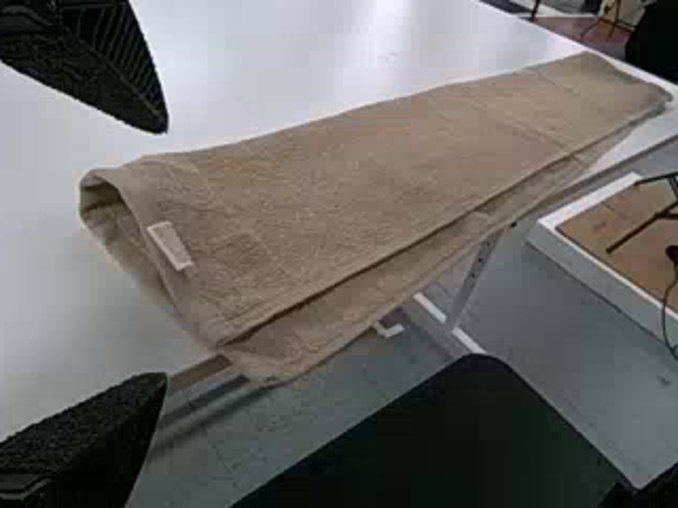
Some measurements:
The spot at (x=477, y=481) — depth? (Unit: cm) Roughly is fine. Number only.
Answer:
67
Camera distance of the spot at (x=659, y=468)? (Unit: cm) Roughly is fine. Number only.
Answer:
115
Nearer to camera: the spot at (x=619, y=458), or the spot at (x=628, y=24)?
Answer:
spot at (x=619, y=458)
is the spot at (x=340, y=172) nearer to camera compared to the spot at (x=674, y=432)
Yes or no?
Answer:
yes
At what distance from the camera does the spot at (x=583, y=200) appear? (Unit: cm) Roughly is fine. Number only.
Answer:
190
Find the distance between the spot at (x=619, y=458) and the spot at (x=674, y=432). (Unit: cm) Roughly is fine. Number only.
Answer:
22
